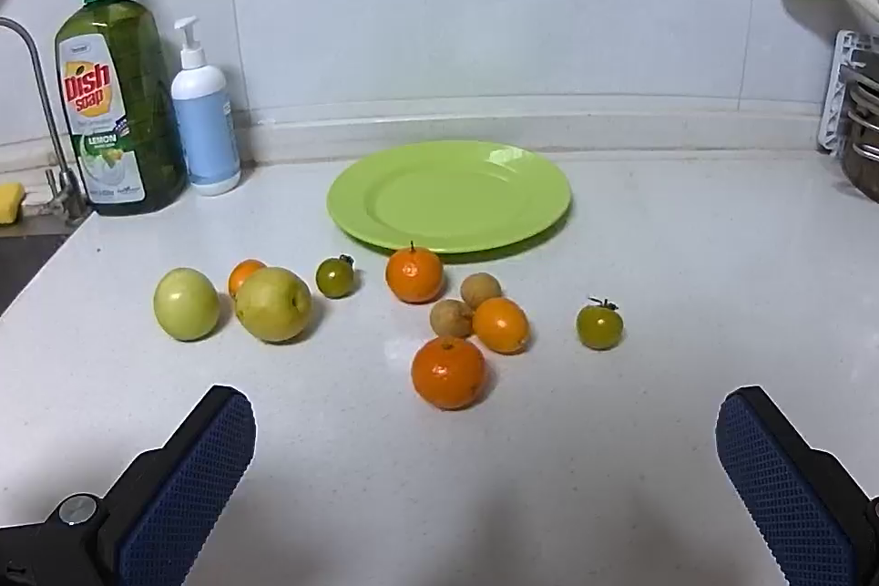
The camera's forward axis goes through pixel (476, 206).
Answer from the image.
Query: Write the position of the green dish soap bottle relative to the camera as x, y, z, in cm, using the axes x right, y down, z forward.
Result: -35.7, -15.6, 43.3
